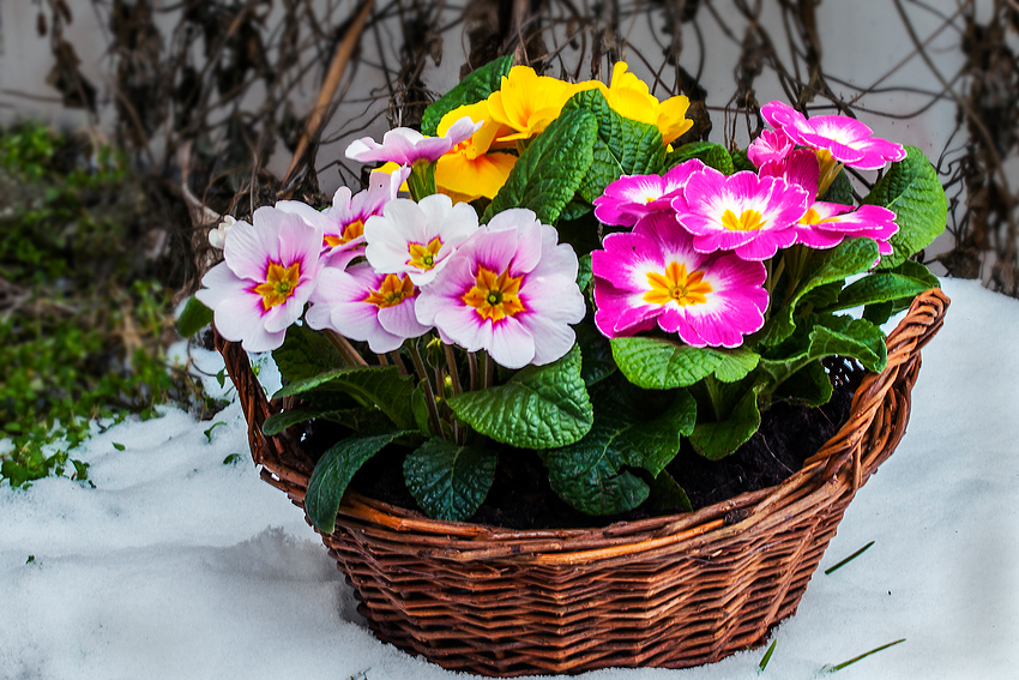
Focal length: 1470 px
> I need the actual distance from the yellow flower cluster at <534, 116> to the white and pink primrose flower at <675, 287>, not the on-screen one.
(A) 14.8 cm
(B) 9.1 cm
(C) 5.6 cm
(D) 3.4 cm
B
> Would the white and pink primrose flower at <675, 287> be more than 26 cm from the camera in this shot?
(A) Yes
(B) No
A
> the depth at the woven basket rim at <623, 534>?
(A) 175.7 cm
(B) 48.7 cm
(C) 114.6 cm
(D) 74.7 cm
B
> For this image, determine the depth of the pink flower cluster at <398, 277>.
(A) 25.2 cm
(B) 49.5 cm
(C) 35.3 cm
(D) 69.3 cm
B
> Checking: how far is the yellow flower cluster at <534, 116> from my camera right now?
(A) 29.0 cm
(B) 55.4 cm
B
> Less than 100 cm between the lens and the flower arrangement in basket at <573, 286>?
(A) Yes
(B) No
A
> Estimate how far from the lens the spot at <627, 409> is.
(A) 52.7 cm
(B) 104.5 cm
A
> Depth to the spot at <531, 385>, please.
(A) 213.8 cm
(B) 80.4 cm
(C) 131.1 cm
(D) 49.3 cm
D
